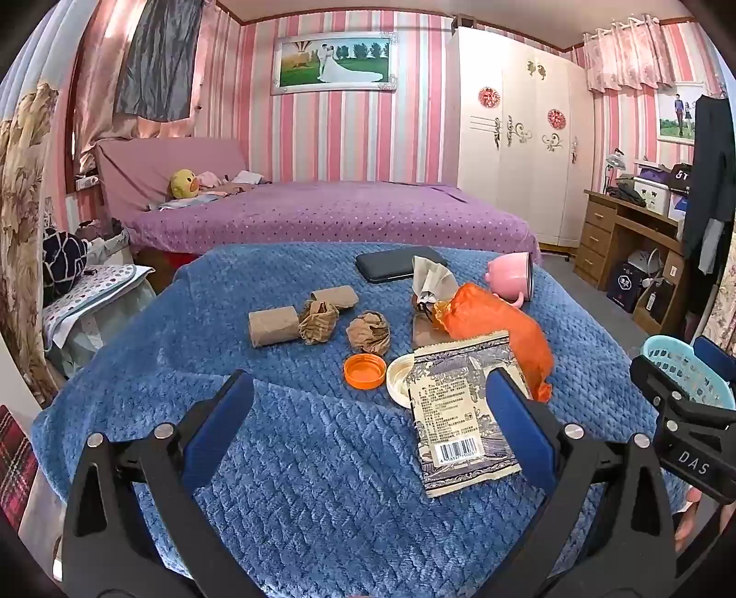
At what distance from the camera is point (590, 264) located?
1.809 meters

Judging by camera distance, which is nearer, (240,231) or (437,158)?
(240,231)

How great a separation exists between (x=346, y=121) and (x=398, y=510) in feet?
10.409

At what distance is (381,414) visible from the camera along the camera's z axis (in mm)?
222

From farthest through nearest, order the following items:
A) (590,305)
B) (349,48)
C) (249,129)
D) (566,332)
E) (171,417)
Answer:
(249,129) → (349,48) → (590,305) → (566,332) → (171,417)

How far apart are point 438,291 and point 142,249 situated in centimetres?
151.0

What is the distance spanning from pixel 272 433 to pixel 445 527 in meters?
0.150

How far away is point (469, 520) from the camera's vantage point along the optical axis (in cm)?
13.6

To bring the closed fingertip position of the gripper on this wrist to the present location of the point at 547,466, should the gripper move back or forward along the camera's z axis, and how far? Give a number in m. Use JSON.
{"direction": "back", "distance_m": 0.076}

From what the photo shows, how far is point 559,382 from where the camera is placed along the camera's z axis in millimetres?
247

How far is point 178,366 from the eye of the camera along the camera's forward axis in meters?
0.249

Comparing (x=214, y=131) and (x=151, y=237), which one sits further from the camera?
(x=214, y=131)

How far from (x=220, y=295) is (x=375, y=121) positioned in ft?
9.493

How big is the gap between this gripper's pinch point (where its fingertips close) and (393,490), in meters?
0.108

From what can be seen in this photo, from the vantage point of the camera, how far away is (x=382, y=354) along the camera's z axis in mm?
295

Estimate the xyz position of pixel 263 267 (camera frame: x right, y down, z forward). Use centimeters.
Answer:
(-18.8, -4.7, 48.8)

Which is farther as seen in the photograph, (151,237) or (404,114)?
(404,114)

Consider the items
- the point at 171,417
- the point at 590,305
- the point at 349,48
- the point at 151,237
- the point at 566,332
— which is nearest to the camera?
the point at 171,417

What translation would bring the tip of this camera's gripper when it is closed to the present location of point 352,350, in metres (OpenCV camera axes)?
(-0.016, 0.028, 0.178)

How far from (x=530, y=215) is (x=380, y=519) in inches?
113.45

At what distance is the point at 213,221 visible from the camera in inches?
44.17

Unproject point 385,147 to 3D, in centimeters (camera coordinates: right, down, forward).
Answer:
(18.7, -154.4, 275.1)

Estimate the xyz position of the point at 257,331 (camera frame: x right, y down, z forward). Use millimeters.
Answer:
(-119, 41, 288)

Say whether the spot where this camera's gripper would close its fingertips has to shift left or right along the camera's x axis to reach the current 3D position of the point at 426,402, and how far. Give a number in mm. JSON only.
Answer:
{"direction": "right", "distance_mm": 46}

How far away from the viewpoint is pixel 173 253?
1151 mm

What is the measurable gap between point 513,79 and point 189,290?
294.7 centimetres

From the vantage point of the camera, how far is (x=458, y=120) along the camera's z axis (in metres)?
2.132
